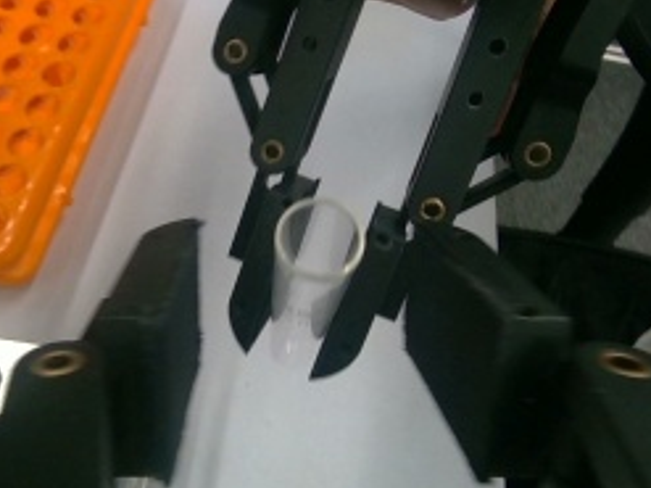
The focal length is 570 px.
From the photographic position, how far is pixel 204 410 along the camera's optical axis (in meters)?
0.28

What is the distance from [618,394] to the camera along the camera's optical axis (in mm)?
68

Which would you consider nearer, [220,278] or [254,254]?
[254,254]

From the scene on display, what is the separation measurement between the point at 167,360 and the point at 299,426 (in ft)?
0.72

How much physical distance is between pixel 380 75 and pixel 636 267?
0.900ft

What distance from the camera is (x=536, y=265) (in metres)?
0.47

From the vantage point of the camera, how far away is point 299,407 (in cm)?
28.6

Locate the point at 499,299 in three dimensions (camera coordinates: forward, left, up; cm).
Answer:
(7.8, -2.2, -0.7)

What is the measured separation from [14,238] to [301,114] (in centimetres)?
18.1

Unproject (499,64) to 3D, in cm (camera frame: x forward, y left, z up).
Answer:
(11.7, -3.4, 3.5)

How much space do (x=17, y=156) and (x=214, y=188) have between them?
0.11 metres

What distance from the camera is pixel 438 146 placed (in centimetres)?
12.4

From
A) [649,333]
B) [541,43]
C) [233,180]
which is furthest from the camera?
[649,333]

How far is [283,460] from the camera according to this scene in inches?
10.80

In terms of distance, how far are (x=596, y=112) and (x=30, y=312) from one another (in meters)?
1.30

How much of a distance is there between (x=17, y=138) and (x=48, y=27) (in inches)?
2.86

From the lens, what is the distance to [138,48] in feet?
1.18

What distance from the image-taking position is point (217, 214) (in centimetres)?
32.0

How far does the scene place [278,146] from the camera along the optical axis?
5.06 inches

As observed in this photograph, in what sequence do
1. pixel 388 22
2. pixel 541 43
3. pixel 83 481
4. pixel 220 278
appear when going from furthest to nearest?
1. pixel 388 22
2. pixel 220 278
3. pixel 541 43
4. pixel 83 481

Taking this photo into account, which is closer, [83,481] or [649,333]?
[83,481]

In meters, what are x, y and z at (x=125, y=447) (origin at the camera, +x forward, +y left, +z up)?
(0.077, 0.028, -0.028)

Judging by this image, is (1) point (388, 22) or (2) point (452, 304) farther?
(1) point (388, 22)
